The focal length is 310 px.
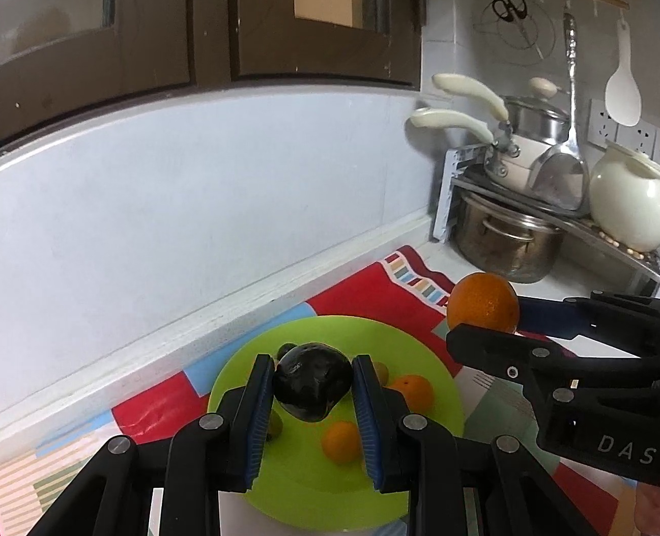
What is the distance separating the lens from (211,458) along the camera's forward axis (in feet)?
0.208

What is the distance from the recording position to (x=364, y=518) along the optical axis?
0.163 meters

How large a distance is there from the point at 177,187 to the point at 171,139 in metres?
0.039

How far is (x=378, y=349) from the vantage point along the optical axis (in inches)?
12.10

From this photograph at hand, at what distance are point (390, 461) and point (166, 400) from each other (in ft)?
0.831

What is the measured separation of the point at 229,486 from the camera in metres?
0.059

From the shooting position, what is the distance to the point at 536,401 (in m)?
0.080

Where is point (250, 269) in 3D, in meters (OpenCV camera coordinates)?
(-0.080, 0.001, 0.309)

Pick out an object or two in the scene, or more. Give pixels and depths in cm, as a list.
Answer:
- dark fruit [312, 387]: 10.0 cm

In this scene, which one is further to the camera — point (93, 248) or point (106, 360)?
point (106, 360)

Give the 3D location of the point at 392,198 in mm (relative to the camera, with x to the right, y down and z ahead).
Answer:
(90, -99, 436)

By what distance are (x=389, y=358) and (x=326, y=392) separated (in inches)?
8.35

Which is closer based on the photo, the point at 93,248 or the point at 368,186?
the point at 93,248

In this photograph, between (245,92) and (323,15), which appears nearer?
(245,92)

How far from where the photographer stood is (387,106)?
34.7 cm

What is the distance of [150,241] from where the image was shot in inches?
8.65

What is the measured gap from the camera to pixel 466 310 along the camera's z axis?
0.446ft

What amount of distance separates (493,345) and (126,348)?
11.11 inches
